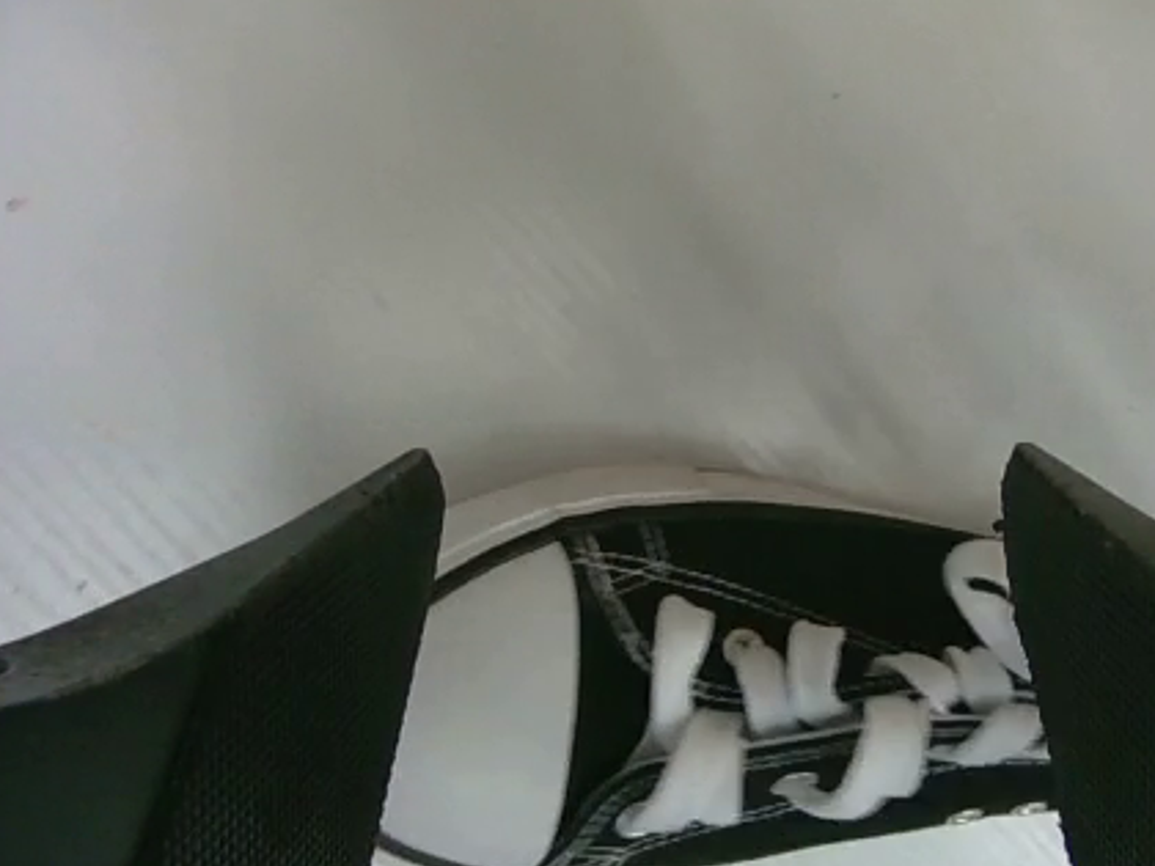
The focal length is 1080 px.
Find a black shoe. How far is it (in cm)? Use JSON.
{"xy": [683, 669], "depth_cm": 22.3}
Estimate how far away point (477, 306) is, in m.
0.250
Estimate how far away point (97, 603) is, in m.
0.223
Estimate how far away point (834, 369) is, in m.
0.283
